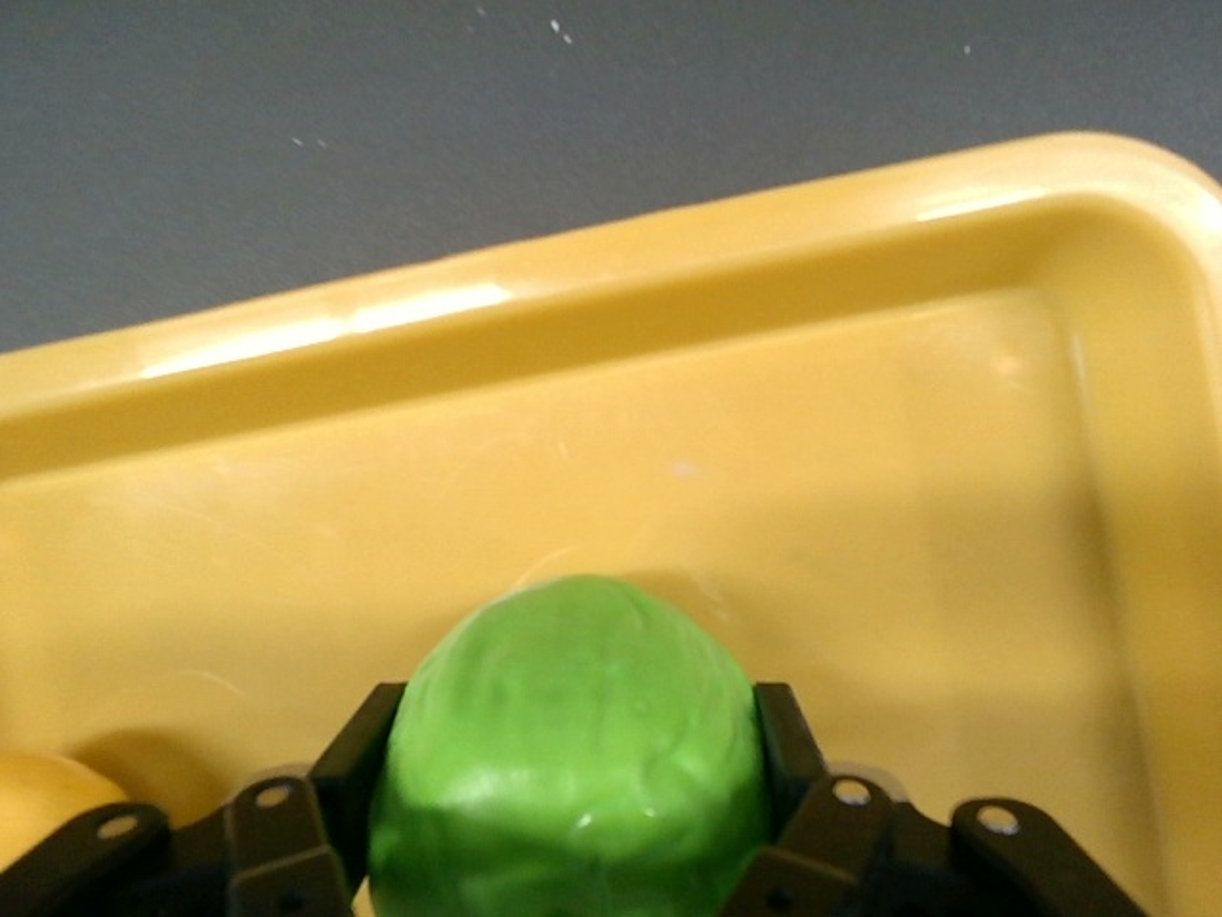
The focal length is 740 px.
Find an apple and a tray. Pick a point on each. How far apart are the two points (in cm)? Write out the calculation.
Apple: pixel (571, 755), depth ≈ 11.5 cm
Tray: pixel (575, 344), depth ≈ 17.2 cm
Difference across the image ≈ 7.3 cm
Depth difference = 17.2 - 11.5 = 5.7 cm
Distance = √(difference across the image² + depth difference²) = √(7.3² + 5.7²) = 9.3 cm
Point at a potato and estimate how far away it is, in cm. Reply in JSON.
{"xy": [50, 803], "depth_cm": 18.6}
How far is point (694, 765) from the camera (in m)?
0.118
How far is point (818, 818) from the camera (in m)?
0.104
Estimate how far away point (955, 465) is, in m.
0.172
